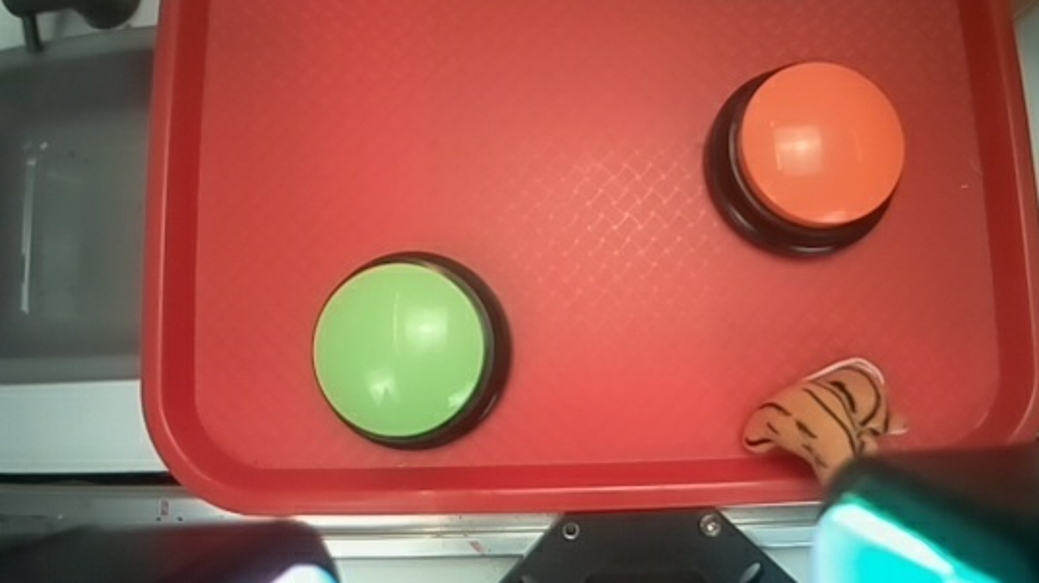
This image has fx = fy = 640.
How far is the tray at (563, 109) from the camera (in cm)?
29.2
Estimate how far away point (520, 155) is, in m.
0.295
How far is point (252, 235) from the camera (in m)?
0.290
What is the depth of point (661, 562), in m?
0.265
